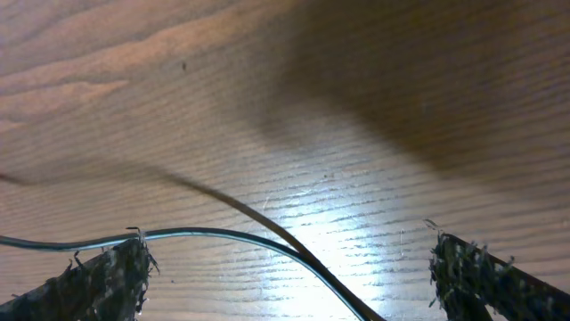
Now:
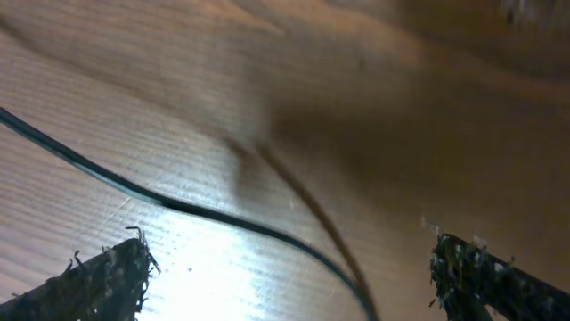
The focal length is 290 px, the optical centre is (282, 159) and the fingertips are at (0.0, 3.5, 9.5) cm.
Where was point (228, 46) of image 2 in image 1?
[106, 114]
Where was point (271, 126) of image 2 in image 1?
[158, 151]
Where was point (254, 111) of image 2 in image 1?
[142, 147]
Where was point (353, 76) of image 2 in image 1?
[183, 78]
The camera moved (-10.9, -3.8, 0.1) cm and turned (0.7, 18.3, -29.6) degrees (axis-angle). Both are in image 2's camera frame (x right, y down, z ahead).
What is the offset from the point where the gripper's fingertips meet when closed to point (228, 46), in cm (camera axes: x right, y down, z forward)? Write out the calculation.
Same point in image 1: (106, 114)
Lens distortion: small
With the camera's turn undone = (106, 114) rotated by (-0.7, -18.3, 29.6) degrees = (13, -26)
Parallax in x = 13 − 228 = -215 px
Pixels from centre = 13 − 282 = -269 px
Depth = (focal length × move right − pixels from centre × move ahead) / parallax = (290 × (-10.9) − (-269) × 0.1) / (-215) = (-3161 − (-26.9)) / (-215) = -3134.1 / (-215) = 14.6 cm
Right of the camera = (x − centre x) × depth / focal length = (228 − 282) × 14.6 / 290 = -2.7 cm
Down from the camera = (y − centre y) × depth / focal length = (46 − 159) × 14.6 / 290 = -5.7 cm
Offset = (right, down, depth) − fingertips = (-2.7, -5.7, 14.6) − (0.0, 3.5, 9.5) = (-2.7, -9.2, 5.1) cm
Would closing now pinch that exact spot? no
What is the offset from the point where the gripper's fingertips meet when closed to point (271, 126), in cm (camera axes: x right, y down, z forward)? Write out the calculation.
Same point in image 1: (158, 151)
Lens distortion: small
With the camera's turn undone = (158, 151) rotated by (-0.7, -18.3, 29.6) degrees = (57, 53)
Parallax in x = 57 − 271 = -214 px
Pixels from centre = 57 − 282 = -225 px
Depth = (focal length × move right − pixels from centre × move ahead) / parallax = (290 × (-10.9) − (-225) × 0.1) / (-214) = (-3161 − (-22.5)) / (-214) = -3138.5 / (-214) = 14.7 cm
Right of the camera = (x − centre x) × depth / focal length = (271 − 282) × 14.7 / 290 = -0.6 cm
Down from the camera = (y − centre y) × depth / focal length = (126 − 159) × 14.7 / 290 = -1.7 cm
Offset = (right, down, depth) − fingertips = (-0.6, -1.7, 14.7) − (0.0, 3.5, 9.5) = (-0.6, -5.2, 5.2) cm
Would closing now pinch that exact spot? no
